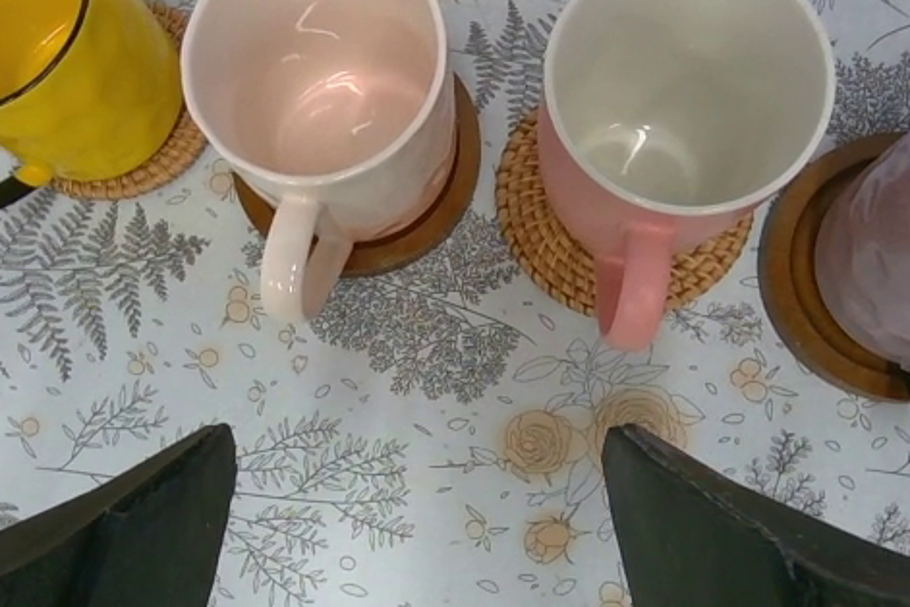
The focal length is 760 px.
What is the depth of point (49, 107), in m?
0.27
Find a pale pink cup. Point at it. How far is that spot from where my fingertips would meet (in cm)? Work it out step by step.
Where the fingertips would meet: at (418, 443), depth ~ 14.9 cm
Pale pink cup: at (688, 60), depth ~ 26.3 cm
Ahead = object depth - fingertip depth = 26.3 - 14.9 = 11.4 cm
Right of the fingertips ~ 9.4 cm
Down from the fingertips ~ -11.9 cm
Distance = sqrt(ahead**2 + right**2 + down**2) = sqrt(11.4**2 + 9.4**2 + (-11.9)**2) = 19.0 cm
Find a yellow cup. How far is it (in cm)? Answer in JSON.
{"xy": [4, 26], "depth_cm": 31.6}
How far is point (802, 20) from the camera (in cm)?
21.4
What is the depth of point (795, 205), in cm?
30.5
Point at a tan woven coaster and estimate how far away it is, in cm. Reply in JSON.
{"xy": [545, 252], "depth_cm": 31.7}
